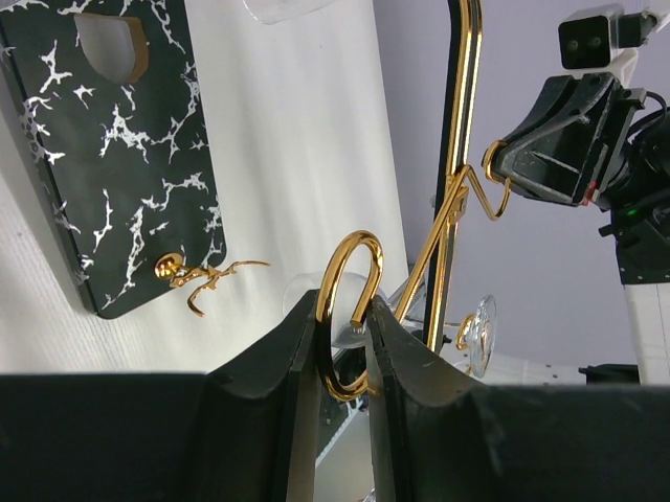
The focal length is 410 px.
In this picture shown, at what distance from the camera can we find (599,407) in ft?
0.106

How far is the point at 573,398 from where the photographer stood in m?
0.033

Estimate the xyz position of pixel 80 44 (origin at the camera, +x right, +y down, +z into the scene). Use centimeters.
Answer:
(-17.9, -14.3, 27.8)

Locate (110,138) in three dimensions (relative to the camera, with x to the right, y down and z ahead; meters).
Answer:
(-0.173, -0.085, 0.306)

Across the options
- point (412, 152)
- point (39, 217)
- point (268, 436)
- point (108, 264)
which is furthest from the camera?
point (412, 152)

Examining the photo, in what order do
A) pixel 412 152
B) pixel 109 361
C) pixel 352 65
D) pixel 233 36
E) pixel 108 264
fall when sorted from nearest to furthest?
1. pixel 108 264
2. pixel 109 361
3. pixel 233 36
4. pixel 352 65
5. pixel 412 152

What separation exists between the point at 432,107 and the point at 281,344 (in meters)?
0.798

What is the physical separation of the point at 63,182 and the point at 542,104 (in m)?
0.371

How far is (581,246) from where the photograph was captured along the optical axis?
755 millimetres

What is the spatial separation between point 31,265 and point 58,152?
3.42 inches

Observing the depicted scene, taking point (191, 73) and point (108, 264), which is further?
point (191, 73)

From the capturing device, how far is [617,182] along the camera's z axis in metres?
0.360

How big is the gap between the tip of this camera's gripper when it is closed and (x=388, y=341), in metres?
0.054

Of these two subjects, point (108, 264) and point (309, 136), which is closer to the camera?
point (108, 264)

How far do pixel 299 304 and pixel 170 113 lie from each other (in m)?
0.288

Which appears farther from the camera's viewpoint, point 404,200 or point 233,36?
point 404,200

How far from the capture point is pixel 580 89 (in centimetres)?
31.5

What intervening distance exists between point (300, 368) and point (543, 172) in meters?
0.296

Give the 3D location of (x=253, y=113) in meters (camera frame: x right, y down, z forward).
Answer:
(-0.103, -0.164, 0.484)

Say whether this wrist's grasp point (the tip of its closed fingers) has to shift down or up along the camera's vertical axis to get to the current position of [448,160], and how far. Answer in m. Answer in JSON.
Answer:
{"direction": "up", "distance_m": 0.062}

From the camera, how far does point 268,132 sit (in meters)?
0.506

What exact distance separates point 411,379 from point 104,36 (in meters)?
0.336

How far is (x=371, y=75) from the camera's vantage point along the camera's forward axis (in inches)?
28.60

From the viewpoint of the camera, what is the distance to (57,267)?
1.019 feet

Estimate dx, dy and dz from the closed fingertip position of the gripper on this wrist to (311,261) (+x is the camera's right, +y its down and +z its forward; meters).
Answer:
(-0.042, -0.004, 0.441)

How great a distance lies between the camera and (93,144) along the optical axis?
0.974 ft

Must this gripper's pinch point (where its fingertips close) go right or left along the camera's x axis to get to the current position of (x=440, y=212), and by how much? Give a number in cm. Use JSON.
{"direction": "right", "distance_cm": 4.8}
